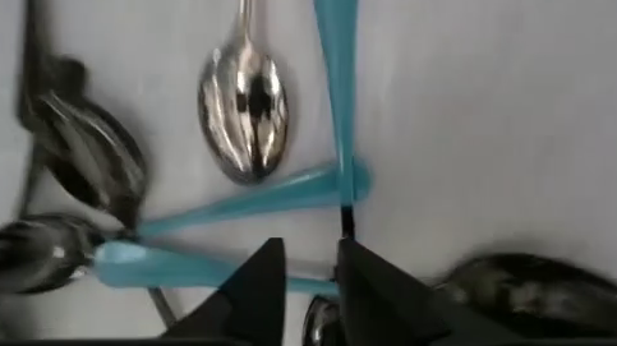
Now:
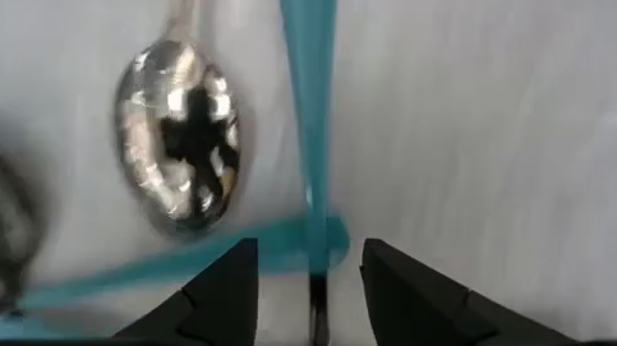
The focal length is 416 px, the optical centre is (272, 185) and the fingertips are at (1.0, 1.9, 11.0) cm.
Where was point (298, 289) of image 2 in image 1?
[333, 216]
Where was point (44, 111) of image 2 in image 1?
[149, 93]
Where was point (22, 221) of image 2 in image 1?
[139, 171]
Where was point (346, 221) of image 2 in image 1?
[372, 166]
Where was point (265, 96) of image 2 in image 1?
[305, 74]
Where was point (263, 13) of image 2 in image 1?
[303, 11]
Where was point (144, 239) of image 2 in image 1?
[221, 183]
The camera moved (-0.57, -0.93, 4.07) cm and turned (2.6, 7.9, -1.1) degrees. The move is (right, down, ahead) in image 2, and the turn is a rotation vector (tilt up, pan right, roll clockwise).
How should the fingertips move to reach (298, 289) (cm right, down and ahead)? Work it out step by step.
In image 1: (333, 216)
Lens distortion: small
Without the rotation = (333, 216) rotated by (-2.6, -7.9, 1.1) degrees = (275, 235)
Parallax in y = 235 - 289 = -54 px
Pixels from centre = 235 - 185 = 50 px
Depth = (focal length × move down - pixels from centre × move ahead) / parallax = (416 × (-0.93) - 50 × 4.07) / (-54) = (-386.88 - 203.5) / (-54) = -590.38 / (-54) = 10.9 cm
Right of the camera = (x - centre x) × depth / focal length = (298 - 272) × 10.9 / 416 = 0.7 cm
Down from the camera = (y - centre y) × depth / focal length = (289 - 185) × 10.9 / 416 = 2.7 cm
From the fingertips = (right, down, depth) - fingertips = (0.7, 2.7, 10.9) - (1.0, 1.9, 11.0) = (-0.3, 0.8, -0.1) cm
Is that point where the fingertips would close? yes
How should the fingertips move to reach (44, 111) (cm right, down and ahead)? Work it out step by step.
In image 1: (149, 93)
Lens distortion: small
Without the rotation = (149, 93) rotated by (-2.6, -7.9, 1.1) degrees = (87, 105)
Parallax in x = 87 - 44 = 43 px
Pixels from centre = 87 - 272 = -185 px
Depth = (focal length × move right - pixels from centre × move ahead) / parallax = (416 × (-0.57) - (-185) × 4.07) / 43 = (-237.12 - (-752.95)) / 43 = 515.83 / 43 = 12.0 cm
Right of the camera = (x - centre x) × depth / focal length = (44 - 272) × 12.0 / 416 = -6.6 cm
Down from the camera = (y - centre y) × depth / focal length = (111 - 185) × 12.0 / 416 = -2.1 cm
From the fingertips = (right, down, depth) - fingertips = (-6.6, -2.1, 12.0) - (1.0, 1.9, 11.0) = (-7.6, -4.0, 1.0) cm
Is that point where the fingertips would close? no
